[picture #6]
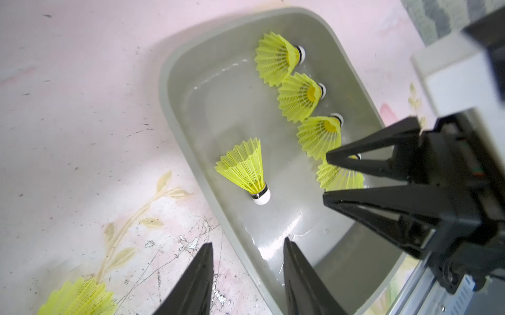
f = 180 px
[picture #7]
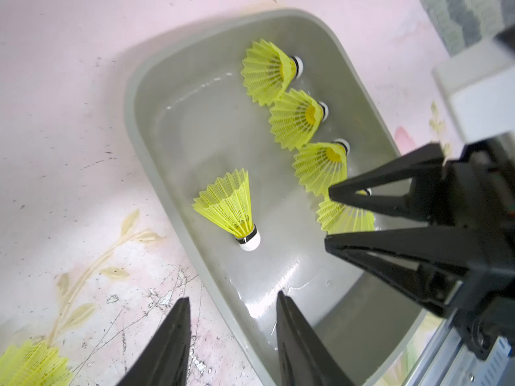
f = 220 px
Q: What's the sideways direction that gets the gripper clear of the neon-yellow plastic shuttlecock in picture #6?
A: right
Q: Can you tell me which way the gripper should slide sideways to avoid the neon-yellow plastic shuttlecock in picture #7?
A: right
